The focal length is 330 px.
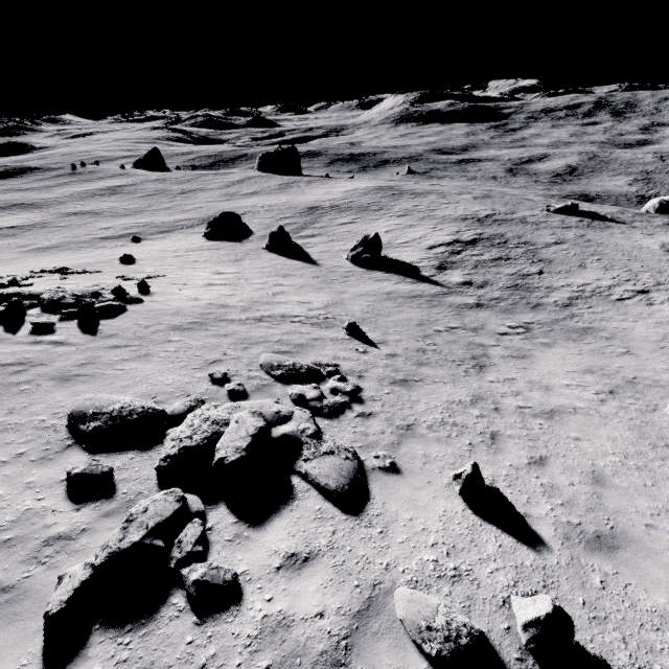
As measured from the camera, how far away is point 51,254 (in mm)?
34625

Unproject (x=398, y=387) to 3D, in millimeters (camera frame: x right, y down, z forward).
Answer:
(2001, 1643, 10414)

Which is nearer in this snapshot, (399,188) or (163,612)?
(163,612)

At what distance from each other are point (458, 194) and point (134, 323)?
5082 cm

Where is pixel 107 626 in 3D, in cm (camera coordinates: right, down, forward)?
(-271, 348, 398)

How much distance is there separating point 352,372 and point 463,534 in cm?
588

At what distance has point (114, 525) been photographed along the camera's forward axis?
515 cm

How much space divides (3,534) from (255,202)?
5545 cm

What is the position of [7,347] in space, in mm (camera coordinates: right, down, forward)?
(-9834, 393, 10070)

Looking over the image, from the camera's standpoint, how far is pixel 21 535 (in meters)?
4.86

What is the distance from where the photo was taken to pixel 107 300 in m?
14.4

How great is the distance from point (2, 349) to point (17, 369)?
1704mm

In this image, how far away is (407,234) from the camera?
32.8m

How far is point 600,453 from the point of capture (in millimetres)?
8227

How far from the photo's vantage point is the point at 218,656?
3822mm

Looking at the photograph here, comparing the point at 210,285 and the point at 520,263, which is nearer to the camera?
the point at 210,285

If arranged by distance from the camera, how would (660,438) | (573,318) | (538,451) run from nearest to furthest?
(538,451) < (660,438) < (573,318)

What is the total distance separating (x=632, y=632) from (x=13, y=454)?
10.4 meters

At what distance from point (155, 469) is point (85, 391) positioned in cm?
387

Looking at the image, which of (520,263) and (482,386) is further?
(520,263)

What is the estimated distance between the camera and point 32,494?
5492mm

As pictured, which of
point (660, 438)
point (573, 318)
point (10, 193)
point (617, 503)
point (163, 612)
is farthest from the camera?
point (10, 193)

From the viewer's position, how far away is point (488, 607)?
465cm
